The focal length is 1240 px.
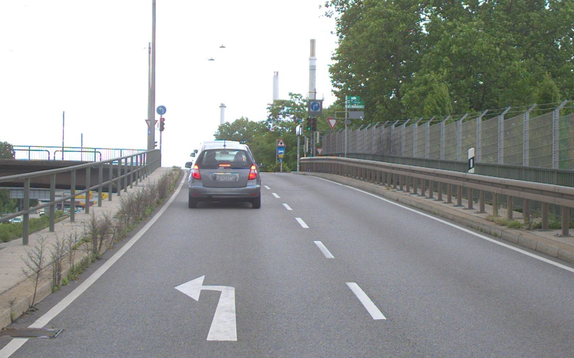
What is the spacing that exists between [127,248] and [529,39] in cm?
4879

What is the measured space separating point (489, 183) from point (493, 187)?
2.34 ft

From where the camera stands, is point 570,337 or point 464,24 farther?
point 464,24

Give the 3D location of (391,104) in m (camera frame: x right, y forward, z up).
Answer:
(5.12, 60.67, 3.64)

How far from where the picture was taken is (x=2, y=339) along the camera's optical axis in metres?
10.1

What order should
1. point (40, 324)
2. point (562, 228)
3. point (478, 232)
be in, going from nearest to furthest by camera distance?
point (40, 324) → point (562, 228) → point (478, 232)

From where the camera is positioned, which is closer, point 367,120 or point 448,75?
point 448,75

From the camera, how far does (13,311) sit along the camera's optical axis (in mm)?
11014

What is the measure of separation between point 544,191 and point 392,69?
135 ft

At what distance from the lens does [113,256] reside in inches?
678

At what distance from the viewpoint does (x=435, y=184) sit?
1354 inches

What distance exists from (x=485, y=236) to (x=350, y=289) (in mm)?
8808

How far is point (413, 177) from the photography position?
38.3 m

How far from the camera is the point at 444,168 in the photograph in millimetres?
36384

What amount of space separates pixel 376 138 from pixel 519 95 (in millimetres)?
7853

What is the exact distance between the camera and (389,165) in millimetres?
43104

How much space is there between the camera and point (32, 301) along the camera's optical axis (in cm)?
1177

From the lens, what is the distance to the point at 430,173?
34.6 metres

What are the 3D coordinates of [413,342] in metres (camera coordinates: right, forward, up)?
(1.05, 10.30, -1.35)

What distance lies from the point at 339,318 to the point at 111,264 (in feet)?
18.5

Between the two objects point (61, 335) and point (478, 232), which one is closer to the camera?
point (61, 335)

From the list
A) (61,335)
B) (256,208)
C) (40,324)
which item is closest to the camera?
(61,335)

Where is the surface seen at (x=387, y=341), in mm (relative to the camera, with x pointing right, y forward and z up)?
(850, 10469, -1365)
